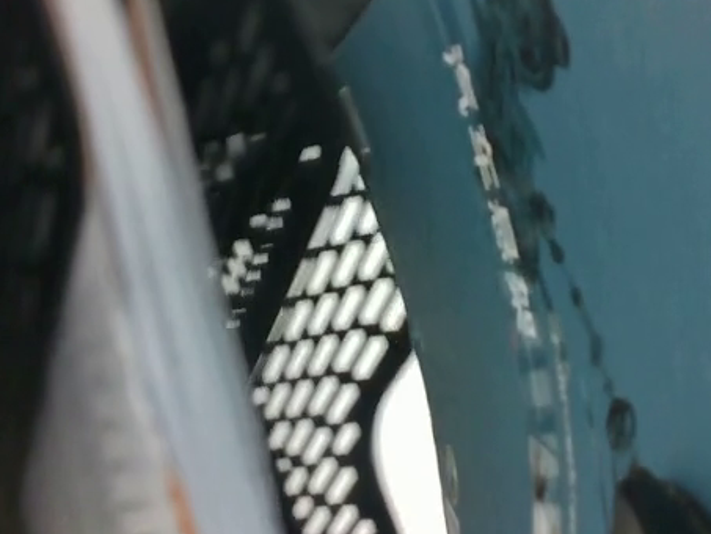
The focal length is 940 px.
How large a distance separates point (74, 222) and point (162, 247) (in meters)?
0.030

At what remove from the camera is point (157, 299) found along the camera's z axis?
0.706 feet

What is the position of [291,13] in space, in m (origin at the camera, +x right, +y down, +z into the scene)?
(-0.019, -0.077, 0.291)

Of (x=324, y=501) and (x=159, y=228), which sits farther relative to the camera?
(x=324, y=501)

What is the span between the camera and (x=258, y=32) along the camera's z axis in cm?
30.2

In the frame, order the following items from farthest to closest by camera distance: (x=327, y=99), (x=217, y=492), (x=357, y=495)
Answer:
(x=357, y=495), (x=327, y=99), (x=217, y=492)

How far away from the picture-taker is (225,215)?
0.340 m

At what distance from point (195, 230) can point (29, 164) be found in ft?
0.188

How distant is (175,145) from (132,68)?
0.079 ft

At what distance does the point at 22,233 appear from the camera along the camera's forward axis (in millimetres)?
265

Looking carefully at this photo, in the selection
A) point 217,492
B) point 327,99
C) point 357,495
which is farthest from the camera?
point 357,495

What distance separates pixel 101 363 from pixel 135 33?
9.1 cm

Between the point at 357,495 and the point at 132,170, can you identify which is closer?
the point at 132,170

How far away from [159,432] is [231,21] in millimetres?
156

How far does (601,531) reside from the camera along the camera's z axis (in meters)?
0.131

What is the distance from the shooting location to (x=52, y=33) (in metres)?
0.242

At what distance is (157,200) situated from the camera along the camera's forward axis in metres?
0.228

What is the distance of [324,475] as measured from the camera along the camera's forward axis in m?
0.475

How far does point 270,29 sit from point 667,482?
223 millimetres

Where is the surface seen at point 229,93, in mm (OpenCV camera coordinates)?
(-42, -58, 318)

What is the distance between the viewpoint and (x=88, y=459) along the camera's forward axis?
0.767 feet

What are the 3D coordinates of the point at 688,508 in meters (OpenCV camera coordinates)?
(0.034, 0.025, 0.097)
